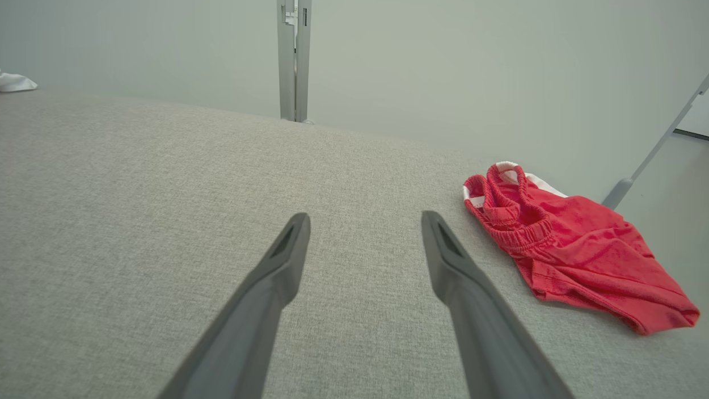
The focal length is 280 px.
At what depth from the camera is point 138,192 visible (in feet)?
0.804

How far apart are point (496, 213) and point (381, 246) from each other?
0.341 ft

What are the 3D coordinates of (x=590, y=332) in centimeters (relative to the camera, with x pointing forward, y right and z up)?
(20.7, 18.1, -10.2)

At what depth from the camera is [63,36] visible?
2.205ft

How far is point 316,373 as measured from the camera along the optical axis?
6.34 inches

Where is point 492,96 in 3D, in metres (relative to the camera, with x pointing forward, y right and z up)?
(0.695, 0.346, 0.258)

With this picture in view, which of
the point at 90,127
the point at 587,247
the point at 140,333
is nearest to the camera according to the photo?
the point at 140,333

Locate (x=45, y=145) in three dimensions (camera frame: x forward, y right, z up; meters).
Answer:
(0.284, -0.337, 0.059)

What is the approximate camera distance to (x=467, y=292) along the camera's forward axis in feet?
0.240

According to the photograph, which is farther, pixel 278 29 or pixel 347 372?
pixel 278 29

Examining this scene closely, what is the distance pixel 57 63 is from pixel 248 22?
0.580 m

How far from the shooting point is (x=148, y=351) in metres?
0.155

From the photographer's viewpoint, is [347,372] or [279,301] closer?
[279,301]

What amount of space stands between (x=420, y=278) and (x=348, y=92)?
2.010 ft

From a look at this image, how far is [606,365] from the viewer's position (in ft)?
0.618

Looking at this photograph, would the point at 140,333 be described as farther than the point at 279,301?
Yes

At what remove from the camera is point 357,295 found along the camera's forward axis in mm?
201

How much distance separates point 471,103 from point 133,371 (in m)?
0.779

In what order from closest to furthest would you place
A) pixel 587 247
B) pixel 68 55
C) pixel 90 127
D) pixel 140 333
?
1. pixel 140 333
2. pixel 587 247
3. pixel 90 127
4. pixel 68 55

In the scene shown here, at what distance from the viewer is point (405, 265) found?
0.228 meters

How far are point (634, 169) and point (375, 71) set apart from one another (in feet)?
2.557

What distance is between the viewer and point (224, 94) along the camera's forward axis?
2.420ft

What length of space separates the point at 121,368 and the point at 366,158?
302 mm
